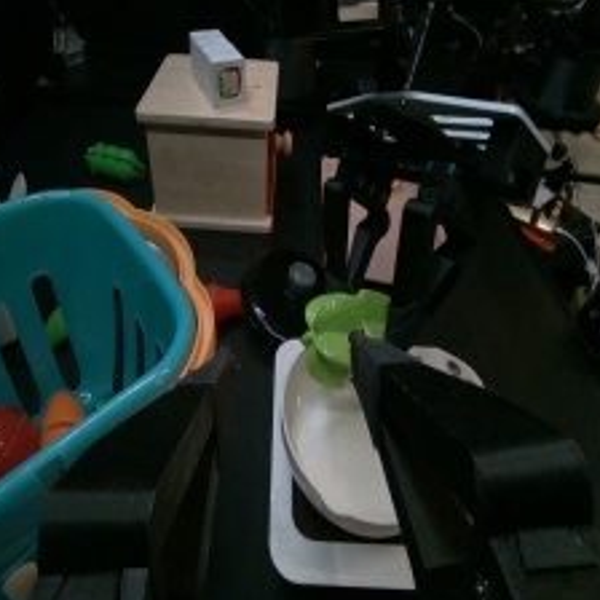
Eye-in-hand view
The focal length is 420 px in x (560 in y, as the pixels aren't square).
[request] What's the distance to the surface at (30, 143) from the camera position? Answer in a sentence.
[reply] It's 64.6cm away.
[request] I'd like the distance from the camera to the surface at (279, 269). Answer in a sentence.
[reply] It's 42.5cm away.
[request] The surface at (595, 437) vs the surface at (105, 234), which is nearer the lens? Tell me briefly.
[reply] Looks like the surface at (105, 234).
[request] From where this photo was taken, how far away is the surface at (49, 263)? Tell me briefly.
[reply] Roughly 29.1cm from the viewpoint.
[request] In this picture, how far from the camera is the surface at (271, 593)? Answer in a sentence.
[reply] It's roughly 26.2cm from the lens.
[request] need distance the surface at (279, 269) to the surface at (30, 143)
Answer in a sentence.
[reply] I get 49.3cm.
